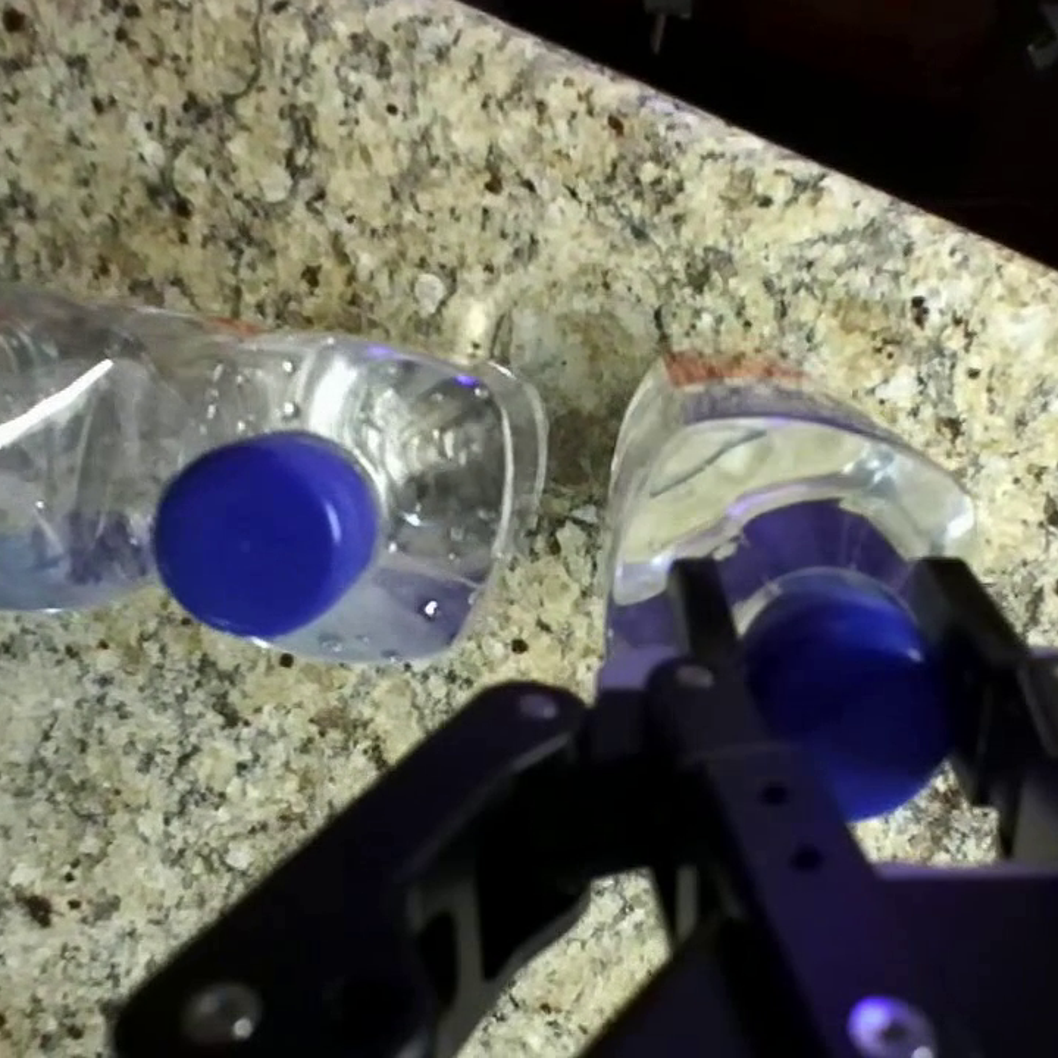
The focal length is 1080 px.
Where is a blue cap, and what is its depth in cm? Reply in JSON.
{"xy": [845, 700], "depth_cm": 15.1}
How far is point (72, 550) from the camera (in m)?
0.201
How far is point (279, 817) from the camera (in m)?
0.354
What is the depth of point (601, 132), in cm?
32.5
